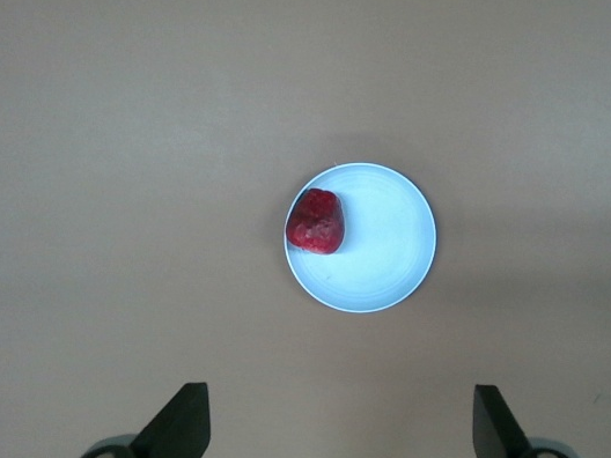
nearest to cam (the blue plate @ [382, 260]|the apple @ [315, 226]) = apple
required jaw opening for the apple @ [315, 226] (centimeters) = 6.6
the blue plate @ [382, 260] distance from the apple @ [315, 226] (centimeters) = 13.0
